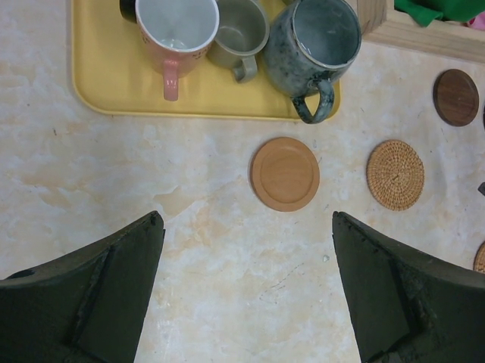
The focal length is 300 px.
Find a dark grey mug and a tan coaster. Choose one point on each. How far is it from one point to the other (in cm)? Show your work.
Dark grey mug: pixel (315, 38), depth ≈ 33.6 cm
Tan coaster: pixel (395, 165), depth ≈ 40.9 cm
Offset across the image ≈ 19.1 cm
Depth offset = 40.9 - 33.6 = 7.3 cm
Distance = √(offset across the image² + depth offset²) = √(19.1² + 7.3²) = 20.4 cm
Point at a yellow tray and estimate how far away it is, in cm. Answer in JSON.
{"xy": [115, 79], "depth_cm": 30.7}
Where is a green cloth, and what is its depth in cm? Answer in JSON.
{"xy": [425, 11], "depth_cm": 36.6}
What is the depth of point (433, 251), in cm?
42.8
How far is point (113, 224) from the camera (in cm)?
30.1
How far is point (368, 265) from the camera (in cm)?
10.4
